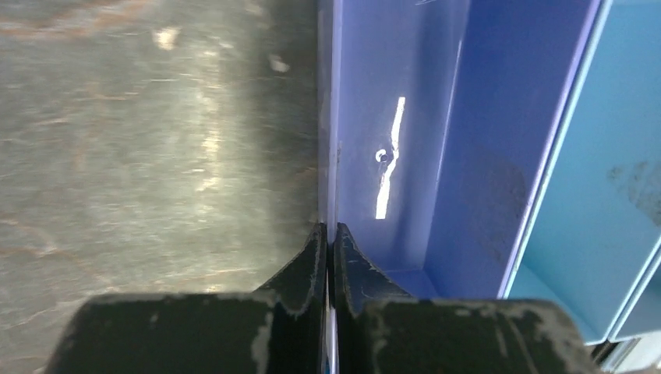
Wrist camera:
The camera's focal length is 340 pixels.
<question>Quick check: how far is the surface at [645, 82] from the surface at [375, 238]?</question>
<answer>It's about 0.145 meters.</answer>
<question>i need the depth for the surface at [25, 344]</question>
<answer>That's 0.197 meters.</answer>
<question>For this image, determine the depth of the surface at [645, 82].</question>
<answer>Looks like 0.142 meters.</answer>
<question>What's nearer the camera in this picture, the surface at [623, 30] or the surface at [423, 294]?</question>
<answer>The surface at [623, 30].</answer>
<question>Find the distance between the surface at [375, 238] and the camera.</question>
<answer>0.204 meters or so.</answer>
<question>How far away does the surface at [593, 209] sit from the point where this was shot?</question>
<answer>Approximately 0.170 meters.</answer>
